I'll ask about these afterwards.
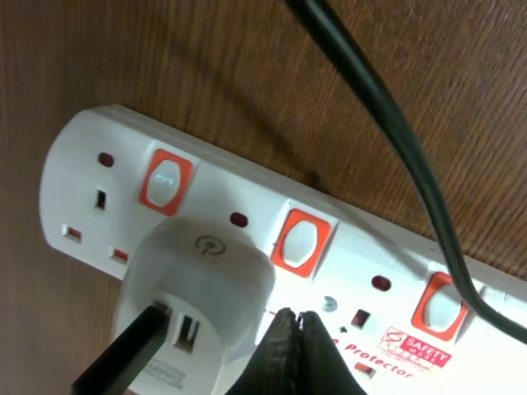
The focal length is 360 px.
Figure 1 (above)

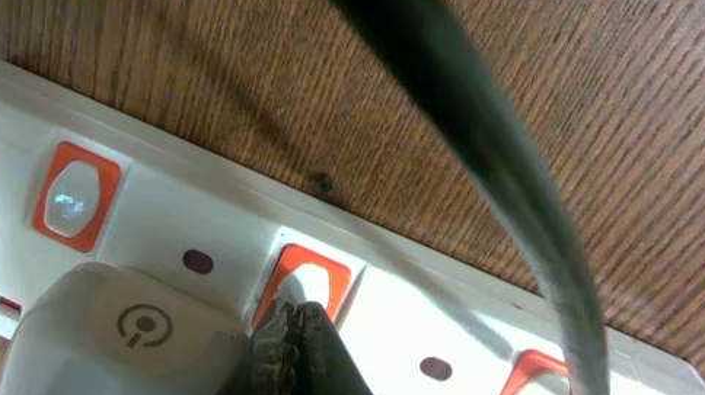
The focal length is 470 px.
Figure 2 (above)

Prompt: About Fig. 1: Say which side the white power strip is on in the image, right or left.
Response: right

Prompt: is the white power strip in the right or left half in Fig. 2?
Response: left

